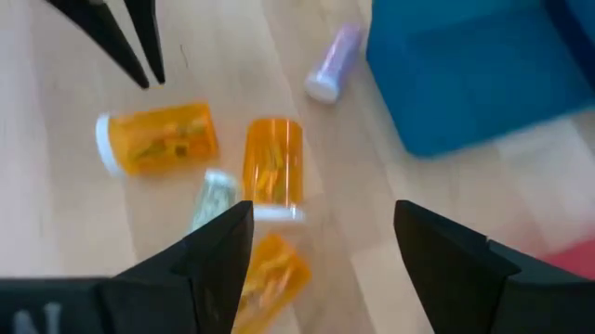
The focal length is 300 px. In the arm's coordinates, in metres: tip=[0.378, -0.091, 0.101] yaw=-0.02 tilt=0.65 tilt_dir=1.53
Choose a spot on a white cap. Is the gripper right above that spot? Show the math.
White cap: at (323, 89)
Where the gripper would land: (309, 236)
Offset right in the image: about 0.010 m
Offset up in the image: about 0.108 m
Image right, in the arm's axes = (cos(yaw), sin(yaw)) = (cos(-0.02), sin(-0.02)) = (1.000, -0.020)
Image up, in the arm's axes = (-sin(yaw), cos(yaw)) = (0.020, 1.000)
Move = offset right * image right + offset up * image up = 0.010 * (1.000, -0.020) + 0.108 * (0.020, 1.000) = (0.012, 0.108) m
Target = tip + move = (0.378, -0.091) + (0.012, 0.108) = (0.390, 0.017) m
Length of the move = sqrt(0.012^2 + 0.108^2) = 0.109 m
Lined up (within 0.02 m)? 0.109 >= 0.02, so no
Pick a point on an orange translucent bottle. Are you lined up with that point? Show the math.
Orange translucent bottle: at (158, 139)
Where the gripper would land: (309, 236)
Offset right in the image: about -0.100 m
Offset up in the image: about 0.058 m
Image right, in the arm's axes = (cos(yaw), sin(yaw)) = (cos(-0.02), sin(-0.02)) = (1.000, -0.020)
Image up, in the arm's axes = (-sin(yaw), cos(yaw)) = (0.020, 1.000)
Move = offset right * image right + offset up * image up = -0.100 * (1.000, -0.020) + 0.058 * (0.020, 1.000) = (-0.099, 0.060) m
Target = tip + move = (0.378, -0.091) + (-0.099, 0.060) = (0.279, -0.031) m
Length of the move = sqrt((-0.099)^2 + 0.060^2) = 0.116 m
Lined up (within 0.02 m)? 0.116 >= 0.02, so no
